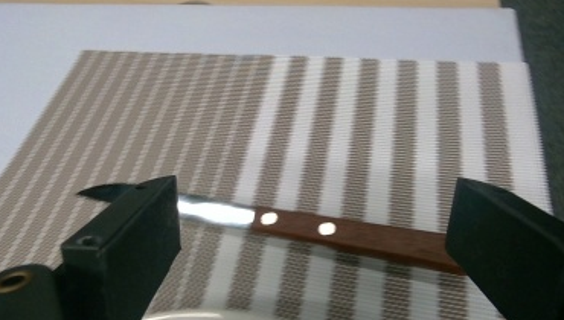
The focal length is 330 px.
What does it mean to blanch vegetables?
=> Boil briefly, then cool quickly
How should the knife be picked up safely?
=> Grip it by its brown handle and keep clear of the blade.
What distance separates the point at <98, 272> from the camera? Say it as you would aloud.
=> sixty millimetres
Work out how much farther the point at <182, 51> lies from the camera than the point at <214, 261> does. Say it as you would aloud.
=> seventy-nine millimetres
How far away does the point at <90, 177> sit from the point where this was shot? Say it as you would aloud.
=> one hundred ninety-three millimetres
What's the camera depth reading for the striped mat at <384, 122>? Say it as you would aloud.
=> one hundred eighty-five millimetres
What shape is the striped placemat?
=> Rectangular
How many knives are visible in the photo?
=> There is one knife.
